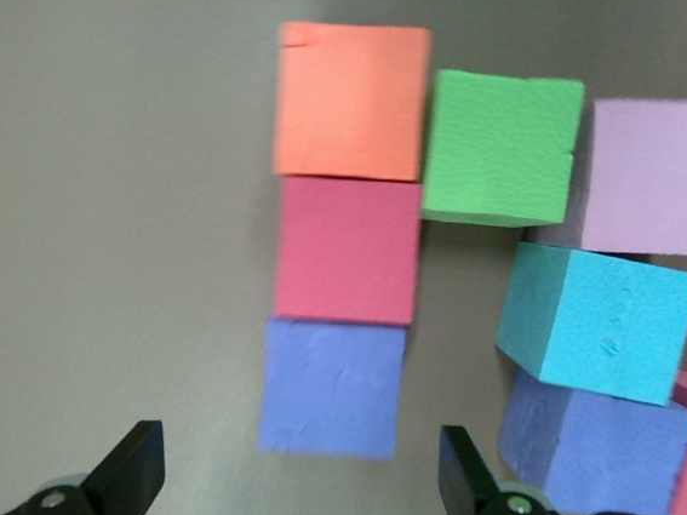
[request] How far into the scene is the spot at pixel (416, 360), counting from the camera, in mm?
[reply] 267
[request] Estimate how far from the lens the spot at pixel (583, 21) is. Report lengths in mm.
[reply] 252
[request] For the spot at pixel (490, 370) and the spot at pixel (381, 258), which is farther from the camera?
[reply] spot at pixel (490, 370)
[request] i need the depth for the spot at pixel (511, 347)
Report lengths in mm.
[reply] 244
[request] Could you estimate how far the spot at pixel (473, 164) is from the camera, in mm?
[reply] 201
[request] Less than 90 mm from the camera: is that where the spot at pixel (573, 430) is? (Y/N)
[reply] N
